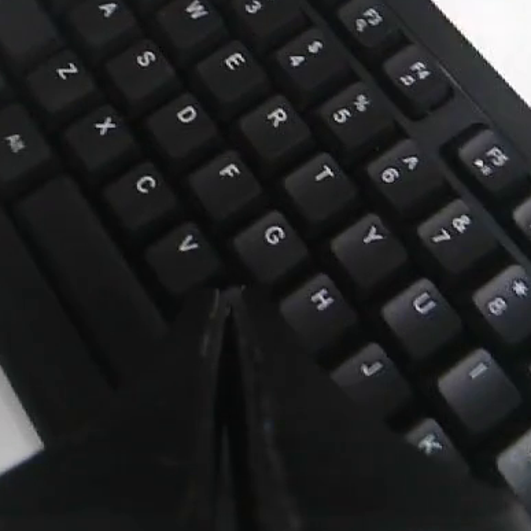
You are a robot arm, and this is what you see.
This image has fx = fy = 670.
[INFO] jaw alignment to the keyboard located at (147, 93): 0.019 m to the left and 0.034 m up
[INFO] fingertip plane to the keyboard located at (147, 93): 0.071 m
